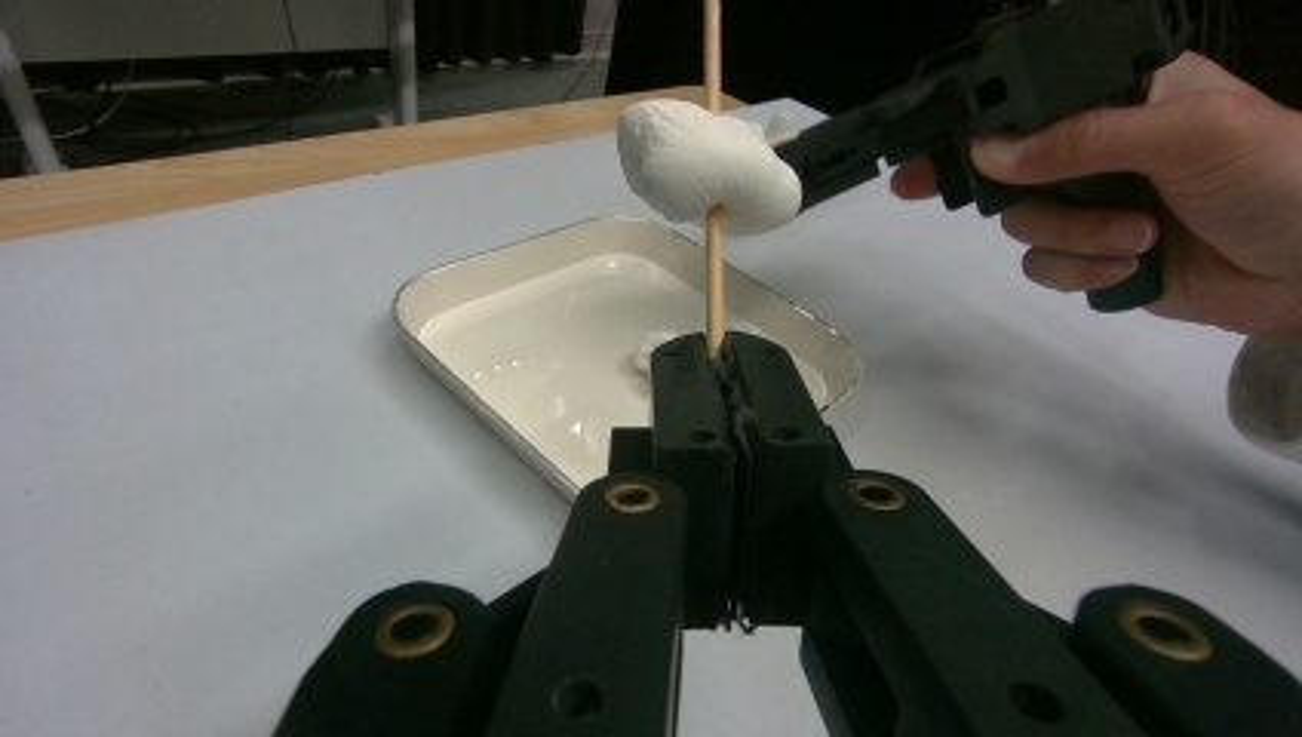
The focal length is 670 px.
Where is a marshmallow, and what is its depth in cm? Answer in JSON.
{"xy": [698, 158], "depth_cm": 8.6}
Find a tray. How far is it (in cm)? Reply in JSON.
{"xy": [529, 317], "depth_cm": 29.2}
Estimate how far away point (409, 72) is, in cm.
161.7
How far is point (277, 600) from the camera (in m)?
0.180
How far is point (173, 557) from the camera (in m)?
0.183
